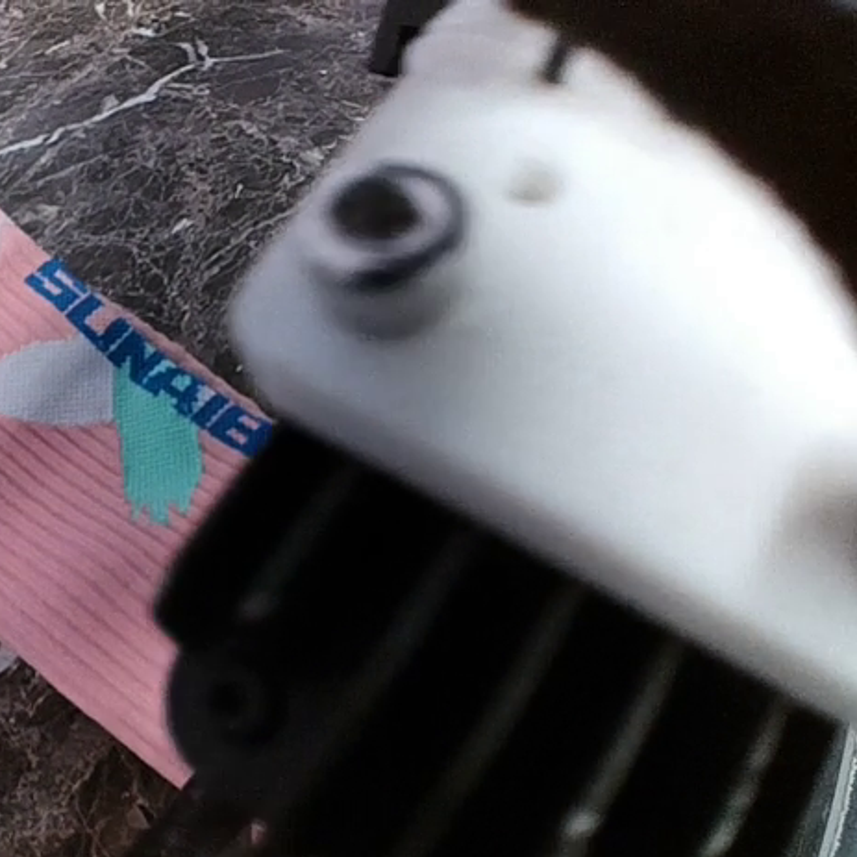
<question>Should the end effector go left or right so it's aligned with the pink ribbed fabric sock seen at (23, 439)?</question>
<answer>Left.</answer>
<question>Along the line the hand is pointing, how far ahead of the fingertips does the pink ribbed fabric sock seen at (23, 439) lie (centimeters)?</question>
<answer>8.4 centimeters.</answer>
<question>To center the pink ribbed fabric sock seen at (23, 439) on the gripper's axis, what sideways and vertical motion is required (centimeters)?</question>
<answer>Left 10.0 centimeters and up 2.2 centimeters.</answer>
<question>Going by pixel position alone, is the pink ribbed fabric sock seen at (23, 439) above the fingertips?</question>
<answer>Yes.</answer>
